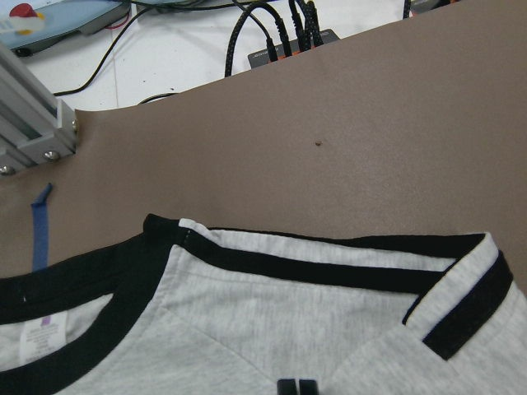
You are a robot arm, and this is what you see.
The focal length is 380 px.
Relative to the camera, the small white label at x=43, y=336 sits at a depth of 210 mm.
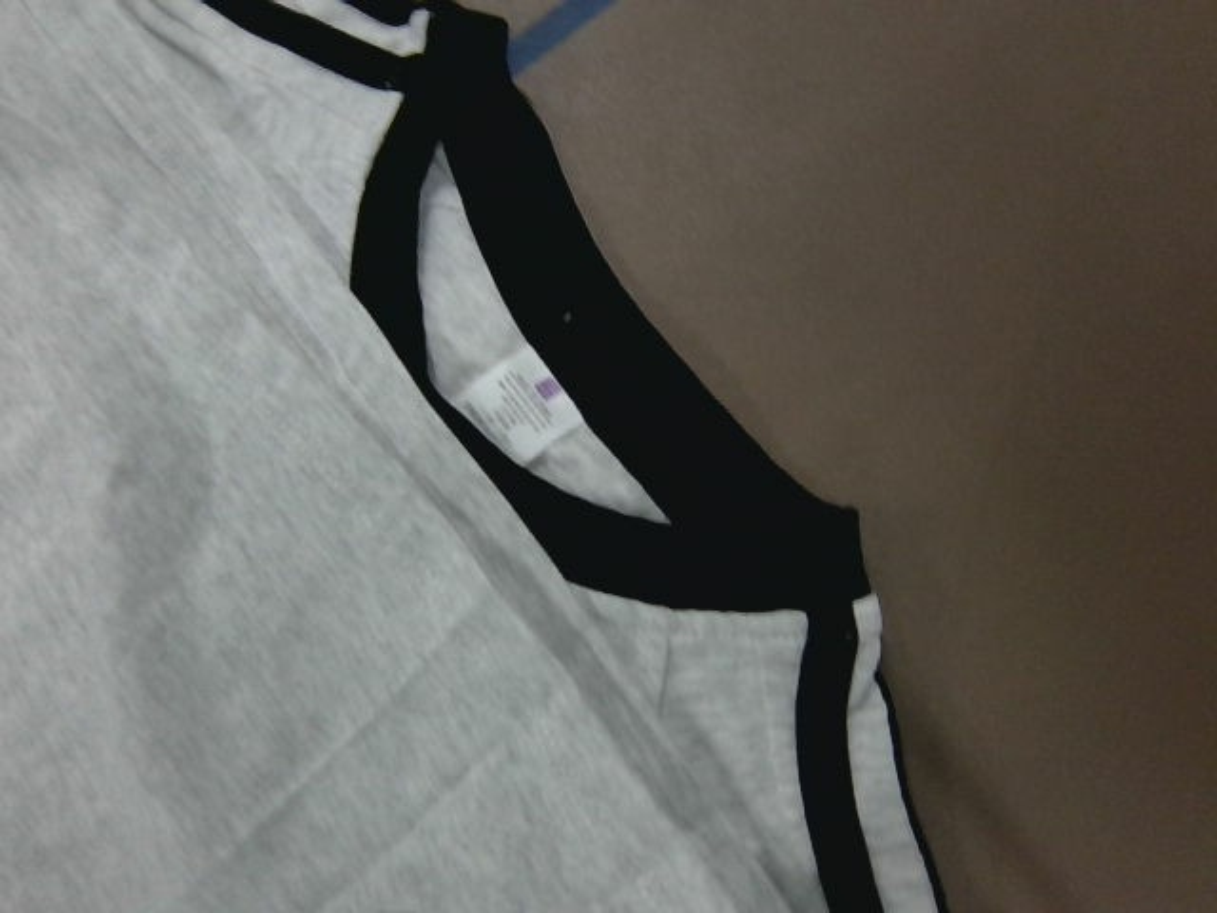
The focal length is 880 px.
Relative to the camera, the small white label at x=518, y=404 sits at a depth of 229 mm.
